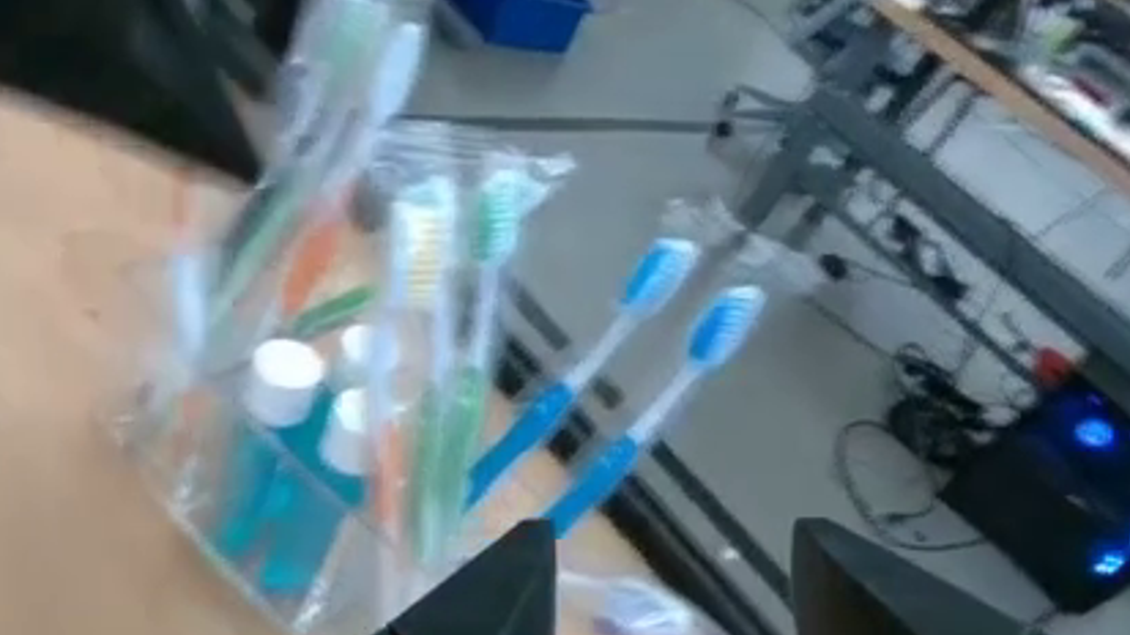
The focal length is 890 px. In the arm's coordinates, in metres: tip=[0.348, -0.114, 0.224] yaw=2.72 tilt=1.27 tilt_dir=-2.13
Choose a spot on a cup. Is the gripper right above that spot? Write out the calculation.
Cup: at (655, 622)
Spot straight below the gripper: below the image
Error right in the image ≈ 0.121 m
Error up in the image ≈ 0.179 m
Image right, in the arm's axes = (cos(yaw), sin(yaw)) = (cos(2.72), sin(2.72)) = (-0.912, 0.409)
Image up, in the arm's axes = (-sin(yaw), cos(yaw)) = (-0.409, -0.912)
Move = error right × image right + error up × image up = 0.121 × (-0.912, 0.409) + 0.179 × (-0.409, -0.912) = (-0.184, -0.114) m
Goal = tip + move = (0.348, -0.114) + (-0.184, -0.114) = (0.164, -0.228) m
Distance to move = √((-0.184)² + (-0.114)²) = 0.216 m
Lined up (within 0.02 m)? 0.216 ≥ 0.02, so no
